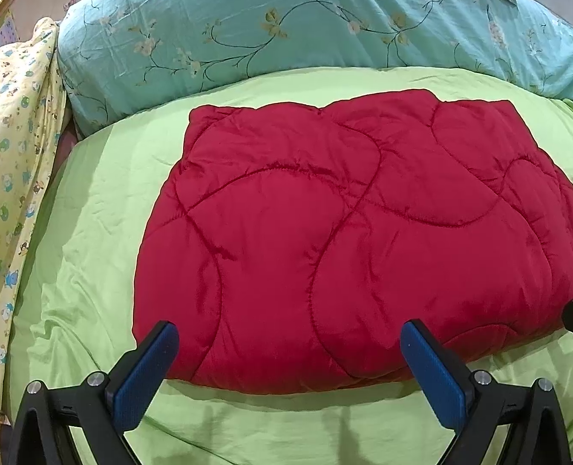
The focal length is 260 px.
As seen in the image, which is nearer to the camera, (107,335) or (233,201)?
(233,201)

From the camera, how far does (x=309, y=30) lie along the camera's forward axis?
15.98 inches

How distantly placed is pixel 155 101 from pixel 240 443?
64.5 centimetres

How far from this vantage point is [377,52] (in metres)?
0.441

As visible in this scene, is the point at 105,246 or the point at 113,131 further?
the point at 113,131

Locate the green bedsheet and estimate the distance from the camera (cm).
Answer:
[102,223], 34.6 cm

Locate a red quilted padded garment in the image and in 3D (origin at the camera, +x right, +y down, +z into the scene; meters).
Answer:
[358,240], at (0.047, 0.005, 0.168)

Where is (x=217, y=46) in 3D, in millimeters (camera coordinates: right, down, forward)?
(-138, -376, 416)

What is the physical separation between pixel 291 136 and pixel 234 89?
13.21 inches

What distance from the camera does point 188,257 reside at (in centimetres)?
18.5

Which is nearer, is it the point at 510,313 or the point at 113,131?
the point at 510,313

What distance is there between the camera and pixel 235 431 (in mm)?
174

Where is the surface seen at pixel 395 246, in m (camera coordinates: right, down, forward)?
(0.071, 0.009, 0.161)

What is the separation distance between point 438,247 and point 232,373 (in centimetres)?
16.1

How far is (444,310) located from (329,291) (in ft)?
0.244

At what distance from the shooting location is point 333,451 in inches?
6.19

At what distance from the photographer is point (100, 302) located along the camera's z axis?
258mm

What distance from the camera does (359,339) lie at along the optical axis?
0.458 ft

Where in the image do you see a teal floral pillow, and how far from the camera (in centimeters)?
(323, 23), 39.3 centimeters

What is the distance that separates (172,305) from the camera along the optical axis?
16.8 cm
